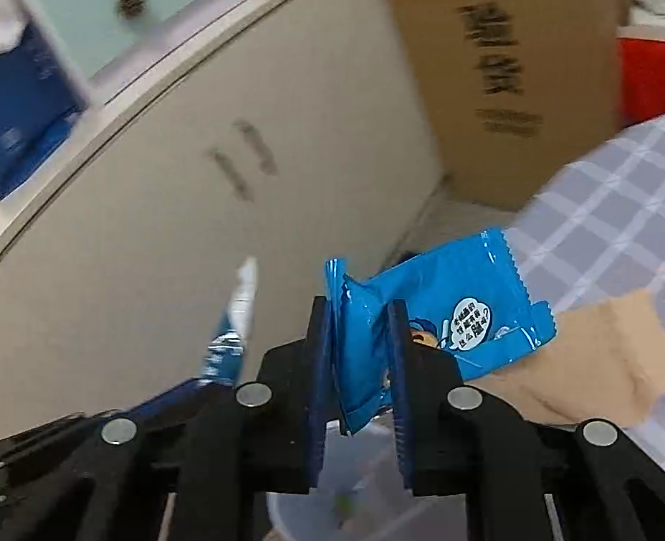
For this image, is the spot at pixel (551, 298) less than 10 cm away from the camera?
Nope
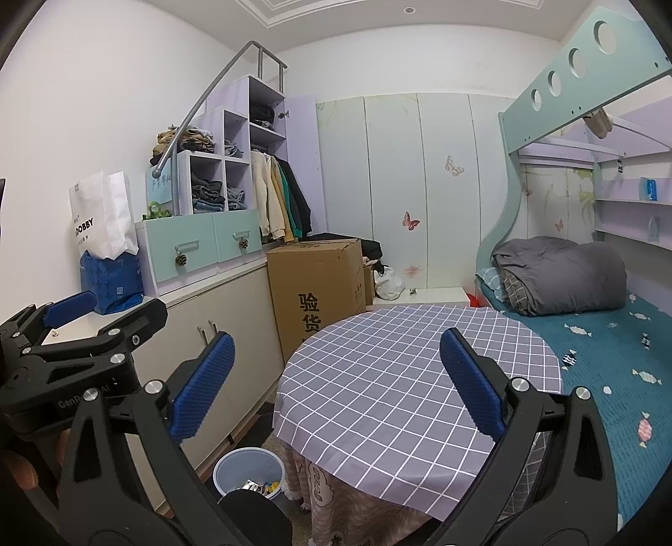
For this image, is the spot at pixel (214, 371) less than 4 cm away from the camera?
Nope
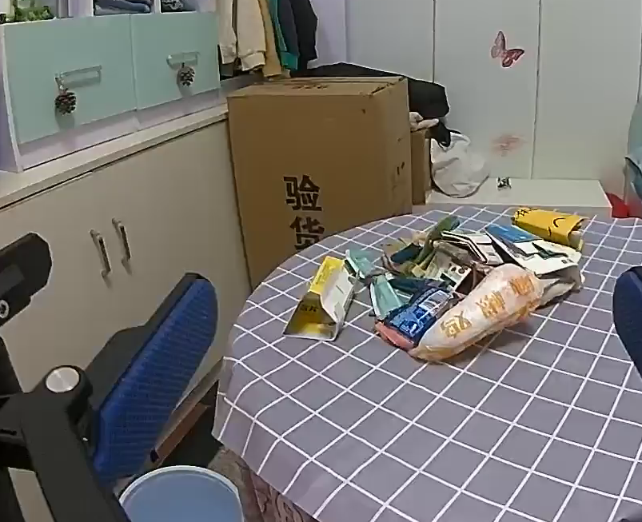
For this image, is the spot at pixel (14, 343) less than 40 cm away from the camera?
Nope
